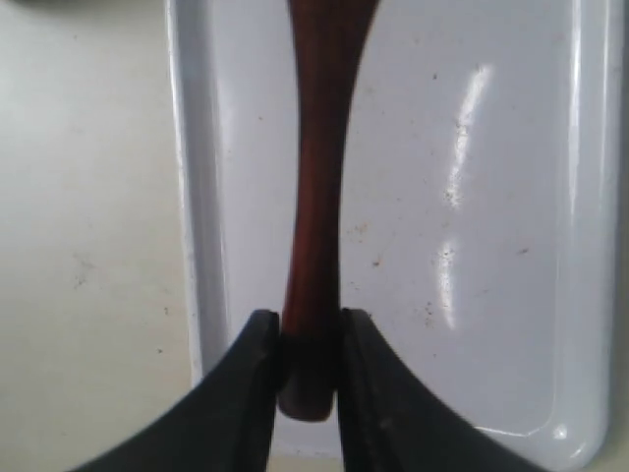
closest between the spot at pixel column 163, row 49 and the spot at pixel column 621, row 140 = The spot at pixel column 621, row 140.
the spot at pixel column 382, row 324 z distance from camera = 237 mm.
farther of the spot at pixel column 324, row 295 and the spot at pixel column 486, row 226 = The spot at pixel column 486, row 226.
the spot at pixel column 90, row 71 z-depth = 253 mm.
